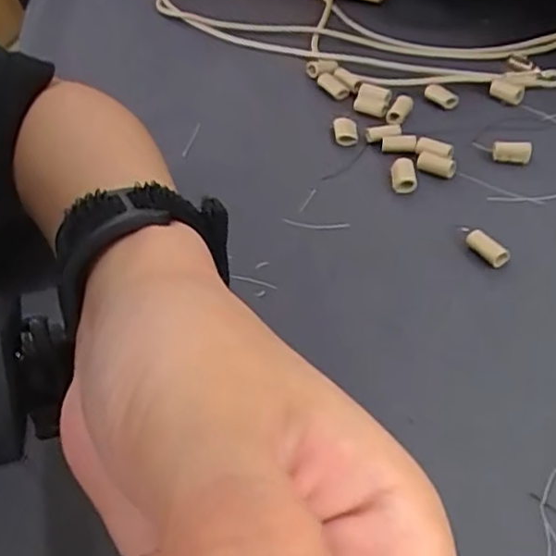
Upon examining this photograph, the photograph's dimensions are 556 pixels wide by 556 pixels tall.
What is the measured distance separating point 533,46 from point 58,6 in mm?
432

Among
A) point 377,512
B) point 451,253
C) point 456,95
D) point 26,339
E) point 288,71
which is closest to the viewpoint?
point 377,512

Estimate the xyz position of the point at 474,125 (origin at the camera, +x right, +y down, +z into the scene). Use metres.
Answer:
(0.124, -0.096, 0.392)

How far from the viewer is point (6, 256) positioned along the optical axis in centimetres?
27.5

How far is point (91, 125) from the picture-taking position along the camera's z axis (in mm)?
270

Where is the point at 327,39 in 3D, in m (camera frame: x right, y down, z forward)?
(0.038, -0.183, 0.480)

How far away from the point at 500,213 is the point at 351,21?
24.0cm

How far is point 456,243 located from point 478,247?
1.3 centimetres

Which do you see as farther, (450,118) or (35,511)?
(450,118)

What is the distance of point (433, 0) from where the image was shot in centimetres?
51.0

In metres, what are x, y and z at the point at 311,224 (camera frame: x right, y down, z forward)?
(0.018, -0.028, 0.331)

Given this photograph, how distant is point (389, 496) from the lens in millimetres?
100

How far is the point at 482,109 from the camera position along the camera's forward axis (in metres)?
0.407

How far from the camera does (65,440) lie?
14.5 cm

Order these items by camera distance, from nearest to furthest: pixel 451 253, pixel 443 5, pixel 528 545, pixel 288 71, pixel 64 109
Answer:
pixel 528 545 → pixel 64 109 → pixel 451 253 → pixel 288 71 → pixel 443 5

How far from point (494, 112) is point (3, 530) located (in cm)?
35.8

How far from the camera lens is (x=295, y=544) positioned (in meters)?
0.068

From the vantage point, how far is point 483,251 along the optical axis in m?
0.309

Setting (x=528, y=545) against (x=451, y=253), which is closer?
(x=528, y=545)

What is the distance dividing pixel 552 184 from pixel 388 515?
0.976 feet

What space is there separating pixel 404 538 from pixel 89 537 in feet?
0.529

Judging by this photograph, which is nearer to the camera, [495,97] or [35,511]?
[35,511]

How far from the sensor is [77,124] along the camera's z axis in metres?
0.273
